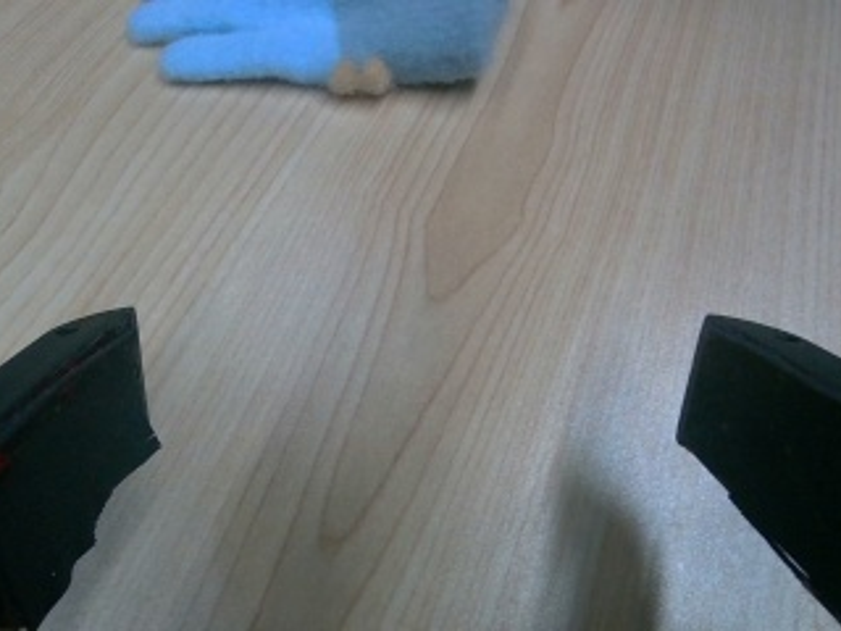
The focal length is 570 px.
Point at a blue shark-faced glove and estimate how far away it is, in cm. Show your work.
Position in the image: (358, 46)
Edge pixels: (166, 47), (490, 47)
Span in the image = 490 - 166 = 324 px
True span ~ 10.2 cm
Depth = focal length * true span / span in the image = 570 * 10.2 / 324 = 17.9 cm
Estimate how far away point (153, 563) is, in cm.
10.7
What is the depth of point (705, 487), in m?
0.107
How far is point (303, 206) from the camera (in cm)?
15.2
